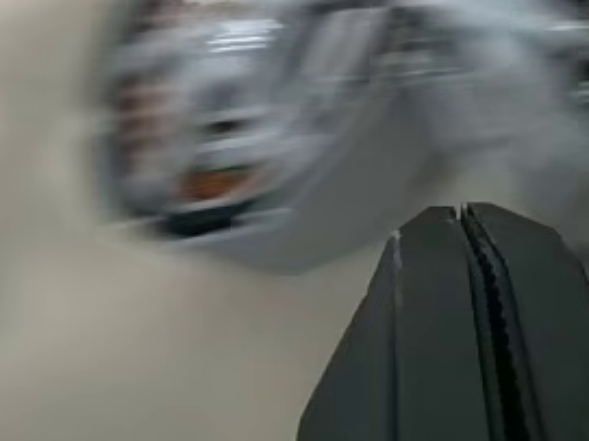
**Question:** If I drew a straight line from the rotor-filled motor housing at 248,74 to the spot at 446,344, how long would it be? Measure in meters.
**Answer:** 0.093 meters.

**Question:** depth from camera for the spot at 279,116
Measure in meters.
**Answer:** 0.143 meters.

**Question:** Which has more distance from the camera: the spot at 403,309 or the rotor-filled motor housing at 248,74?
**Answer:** The rotor-filled motor housing at 248,74.

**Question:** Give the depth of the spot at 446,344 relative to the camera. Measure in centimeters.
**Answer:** 6.9 centimeters.

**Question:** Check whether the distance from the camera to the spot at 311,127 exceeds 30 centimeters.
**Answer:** No.

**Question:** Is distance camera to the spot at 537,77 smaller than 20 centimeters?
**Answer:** Yes.

